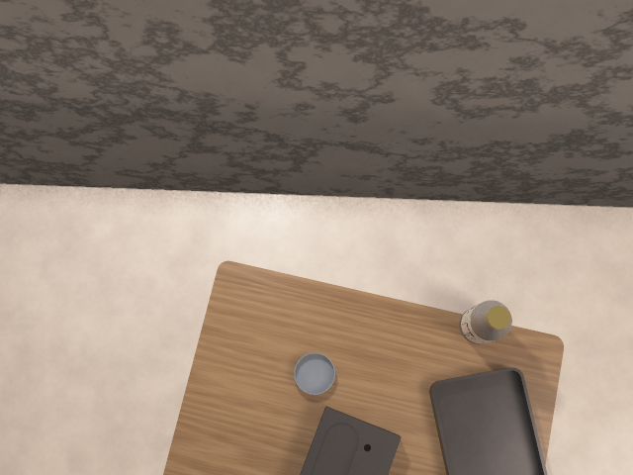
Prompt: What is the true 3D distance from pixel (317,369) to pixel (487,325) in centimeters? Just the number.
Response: 25.4

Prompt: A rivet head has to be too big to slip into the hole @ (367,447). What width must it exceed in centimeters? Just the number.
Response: 1.0

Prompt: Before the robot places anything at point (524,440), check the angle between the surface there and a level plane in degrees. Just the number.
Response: 0

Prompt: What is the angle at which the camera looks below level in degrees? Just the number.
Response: 78

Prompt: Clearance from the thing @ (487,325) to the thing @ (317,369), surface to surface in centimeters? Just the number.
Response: 19.2

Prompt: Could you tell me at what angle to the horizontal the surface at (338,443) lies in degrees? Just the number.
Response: 0

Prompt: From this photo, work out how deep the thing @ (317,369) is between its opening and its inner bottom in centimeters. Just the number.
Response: 1.0

